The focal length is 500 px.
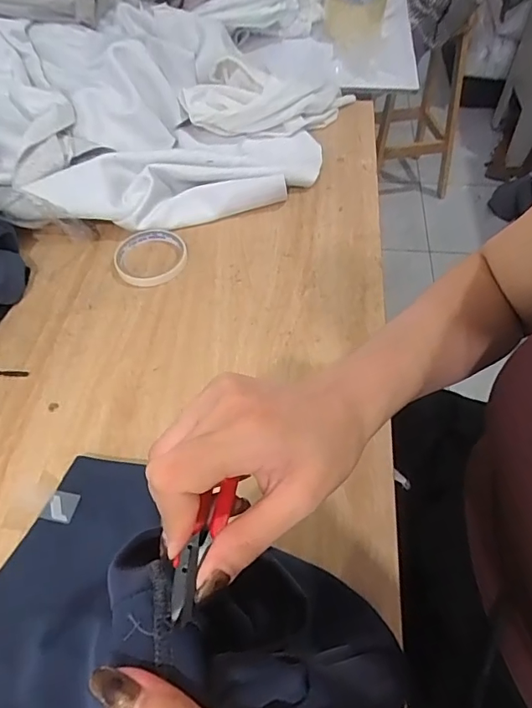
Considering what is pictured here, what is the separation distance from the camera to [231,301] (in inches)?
22.70

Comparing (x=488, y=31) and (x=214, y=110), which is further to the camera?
(x=488, y=31)

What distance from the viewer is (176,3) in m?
0.88

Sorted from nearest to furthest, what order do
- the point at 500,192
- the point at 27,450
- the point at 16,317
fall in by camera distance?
1. the point at 27,450
2. the point at 16,317
3. the point at 500,192

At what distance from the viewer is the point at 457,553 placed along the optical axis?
1.263 feet

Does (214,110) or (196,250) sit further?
(214,110)

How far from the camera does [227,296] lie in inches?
22.87

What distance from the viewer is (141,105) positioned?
72.5cm

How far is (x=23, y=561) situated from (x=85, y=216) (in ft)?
1.33

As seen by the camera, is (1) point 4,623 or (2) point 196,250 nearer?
(1) point 4,623

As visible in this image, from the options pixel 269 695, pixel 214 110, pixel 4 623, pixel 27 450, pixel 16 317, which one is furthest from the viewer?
pixel 214 110

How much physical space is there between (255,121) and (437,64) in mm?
1255

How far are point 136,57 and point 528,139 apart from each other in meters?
1.57

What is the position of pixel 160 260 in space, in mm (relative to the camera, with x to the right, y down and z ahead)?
(-132, -117, 618)

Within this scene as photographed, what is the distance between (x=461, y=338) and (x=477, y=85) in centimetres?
210.7

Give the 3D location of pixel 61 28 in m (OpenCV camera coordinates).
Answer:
(-0.298, -0.475, 0.720)

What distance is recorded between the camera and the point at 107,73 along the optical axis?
0.72m

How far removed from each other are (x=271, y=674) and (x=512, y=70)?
2.31 m

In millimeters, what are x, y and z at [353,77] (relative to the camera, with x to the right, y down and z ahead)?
(150, -472, 844)

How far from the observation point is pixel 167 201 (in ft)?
2.12

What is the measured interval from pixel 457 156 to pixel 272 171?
153.0 cm

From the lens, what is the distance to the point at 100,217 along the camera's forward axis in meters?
0.62

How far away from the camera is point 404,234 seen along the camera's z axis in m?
1.81
